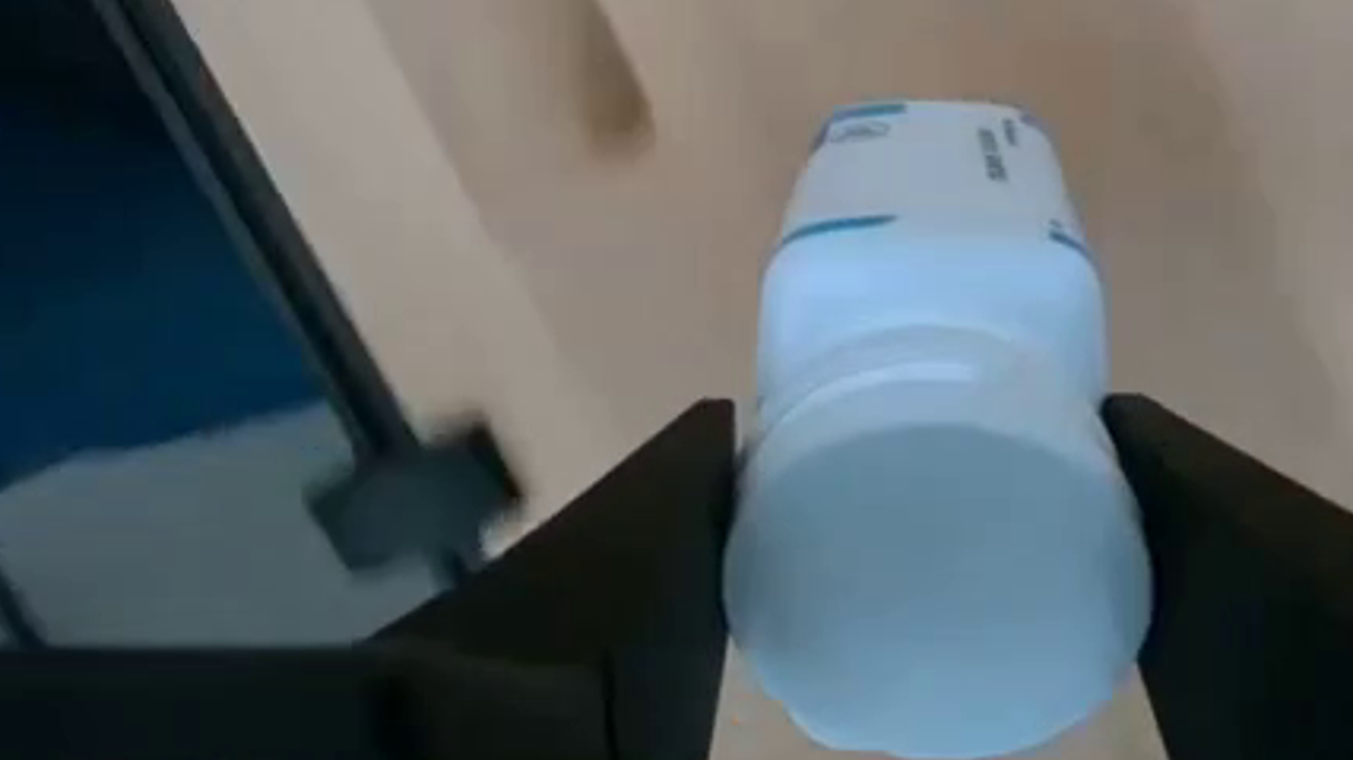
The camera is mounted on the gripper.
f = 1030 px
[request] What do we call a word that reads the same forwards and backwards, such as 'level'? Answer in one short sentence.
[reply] It is called a palindrome.
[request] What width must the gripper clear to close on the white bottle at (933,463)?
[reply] 30mm
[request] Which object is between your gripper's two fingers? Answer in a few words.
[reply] A white bottle
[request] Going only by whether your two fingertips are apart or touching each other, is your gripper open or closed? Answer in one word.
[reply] Open
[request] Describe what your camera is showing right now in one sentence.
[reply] A white bottle with a blue-marked label sits between two black gripper fingers above a light wood-coloured surface, with a dark frame and a dark blue area at the left.
